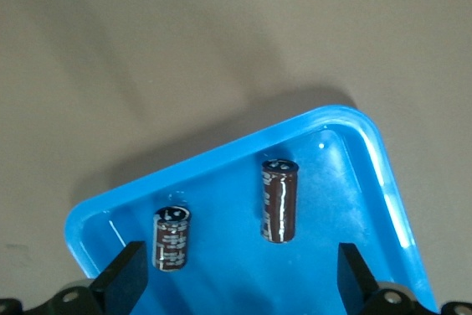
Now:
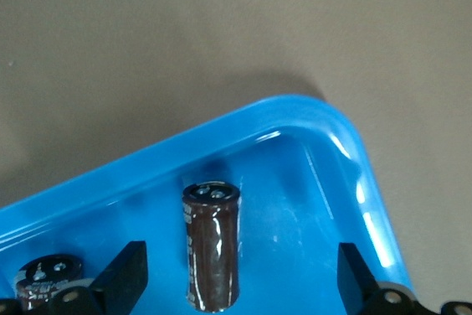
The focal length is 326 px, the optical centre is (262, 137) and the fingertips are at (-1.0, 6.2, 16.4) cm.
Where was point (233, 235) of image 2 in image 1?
[293, 195]
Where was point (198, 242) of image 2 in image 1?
[272, 197]
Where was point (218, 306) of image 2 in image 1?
[282, 240]
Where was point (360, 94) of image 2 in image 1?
[379, 101]
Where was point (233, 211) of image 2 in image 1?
[294, 178]
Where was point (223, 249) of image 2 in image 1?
[287, 203]
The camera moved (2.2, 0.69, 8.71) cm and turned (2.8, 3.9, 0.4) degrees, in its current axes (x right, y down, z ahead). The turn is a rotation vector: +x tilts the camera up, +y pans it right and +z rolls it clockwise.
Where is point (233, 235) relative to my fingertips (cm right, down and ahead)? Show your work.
In image 1: (293, 195)
Lens distortion: small
With the camera's turn undone = (293, 195) rotated by (-2.8, -3.9, -0.4) degrees = (271, 211)
Parallax in x = 271 - 233 = 38 px
Pixels from centre = 271 - 262 = 9 px
Depth = (focal length · move right - pixels from centre · move ahead) / parallax = (326 · 2.2 - 9 · 8.71) / 38 = (717.2 - 78.39) / 38 = 638.81 / 38 = 16.8 cm
Right of the camera = (x - centre x) · depth / focal length = (233 - 262) · 16.8 / 326 = -1.5 cm
Down from the camera = (y - centre y) · depth / focal length = (235 - 137) · 16.8 / 326 = 5.1 cm
From the fingertips = (right, down, depth) - fingertips = (-1.5, 5.1, 16.8) - (-1.0, 6.2, 16.4) = (-0.5, -1.1, 0.4) cm
Is that point where the fingertips would close? maybe
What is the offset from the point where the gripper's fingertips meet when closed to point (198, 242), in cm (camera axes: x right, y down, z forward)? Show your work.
In image 1: (272, 197)
Lens distortion: small
With the camera's turn undone = (272, 197) rotated by (-2.8, -3.9, -0.4) degrees = (250, 214)
Parallax in x = 250 - 198 = 52 px
Pixels from centre = 250 - 262 = -12 px
Depth = (focal length · move right - pixels from centre · move ahead) / parallax = (326 · 2.2 - (-12) · 8.71) / 52 = (717.2 - (-104.52)) / 52 = 821.72 / 52 = 15.8 cm
Right of the camera = (x - centre x) · depth / focal length = (198 - 262) · 15.8 / 326 = -3.1 cm
Down from the camera = (y - centre y) · depth / focal length = (242 - 137) · 15.8 / 326 = 5.1 cm
From the fingertips = (right, down, depth) - fingertips = (-3.1, 5.1, 15.8) - (-1.0, 6.2, 16.4) = (-2.1, -1.1, -0.6) cm
Is that point where the fingertips would close? maybe
